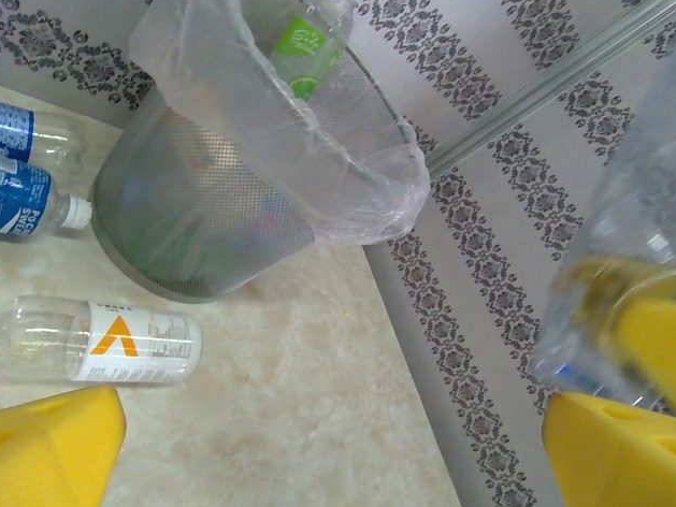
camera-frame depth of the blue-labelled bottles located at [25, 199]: 34.6 centimetres
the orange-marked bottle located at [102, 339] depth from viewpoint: 33.1 centimetres
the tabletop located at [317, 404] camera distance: 56.5 centimetres
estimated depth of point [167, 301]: 46.8 centimetres
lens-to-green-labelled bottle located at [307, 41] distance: 42.9 centimetres
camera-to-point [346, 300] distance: 74.5 centimetres
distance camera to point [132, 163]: 39.3 centimetres
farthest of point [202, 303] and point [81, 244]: Point [202, 303]
